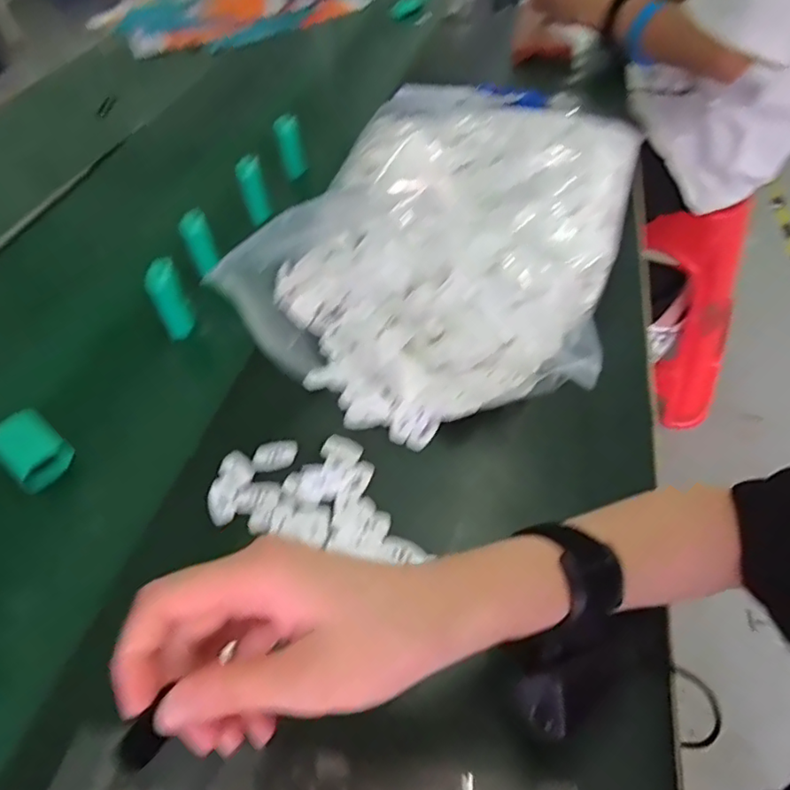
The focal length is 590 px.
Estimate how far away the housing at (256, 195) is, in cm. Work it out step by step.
Edge pixels: (244, 156), (262, 224)
True size ≈ 8.3 cm
Size in the image = sqrt((262 - 244)^2 + (224 - 156)^2) = 70 px
Distance from the camera = focal length * true size / size in the image = 590 * 8.3 / 70 = 70.0 cm
